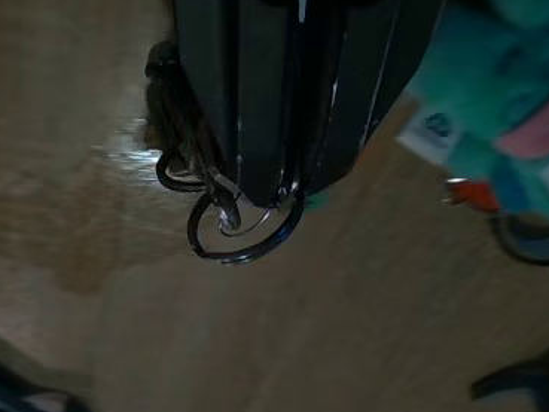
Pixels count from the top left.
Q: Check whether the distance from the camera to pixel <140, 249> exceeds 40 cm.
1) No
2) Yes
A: 1)
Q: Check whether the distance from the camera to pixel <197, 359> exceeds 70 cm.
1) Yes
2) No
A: 2)
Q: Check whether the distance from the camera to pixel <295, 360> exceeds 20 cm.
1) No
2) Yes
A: 2)
